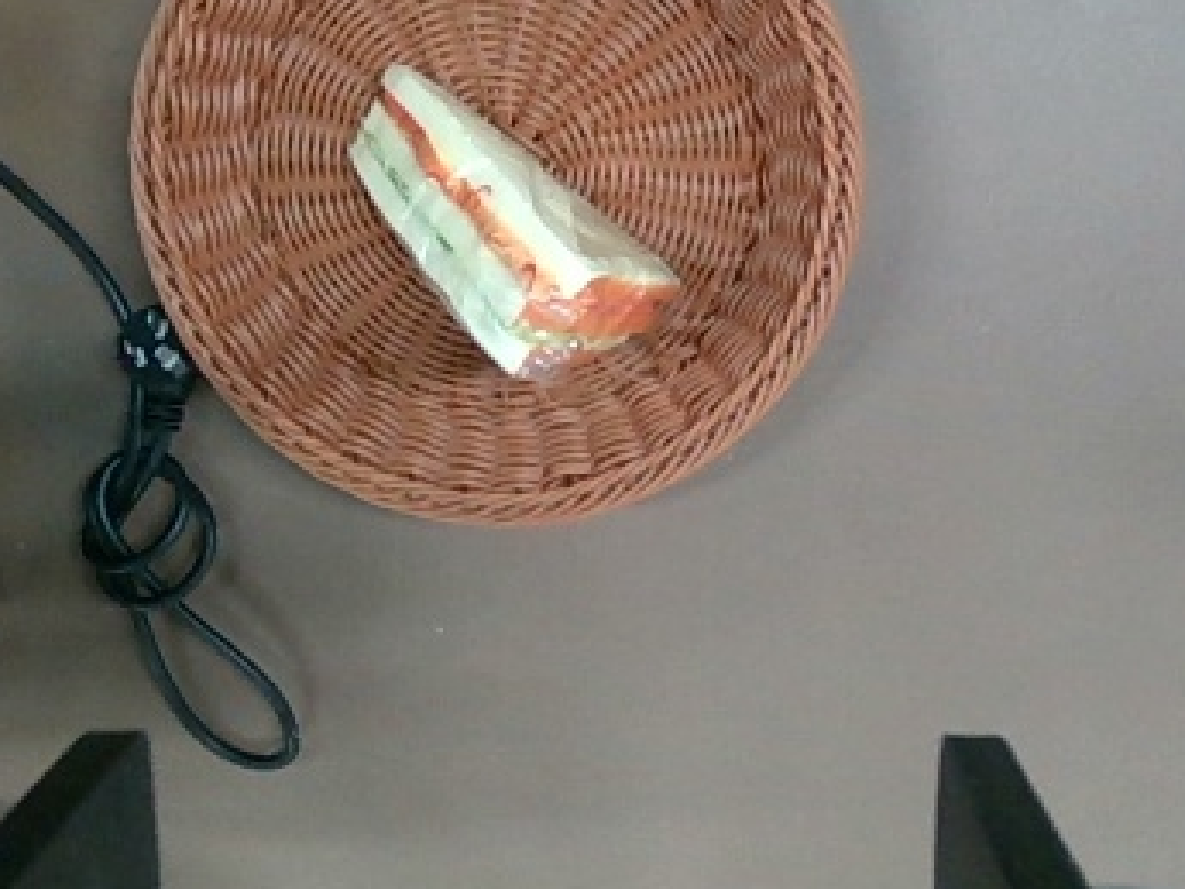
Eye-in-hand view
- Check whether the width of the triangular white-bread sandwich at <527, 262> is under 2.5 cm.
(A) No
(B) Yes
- A
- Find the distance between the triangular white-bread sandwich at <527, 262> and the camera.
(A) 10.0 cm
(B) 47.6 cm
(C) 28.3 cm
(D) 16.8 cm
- B
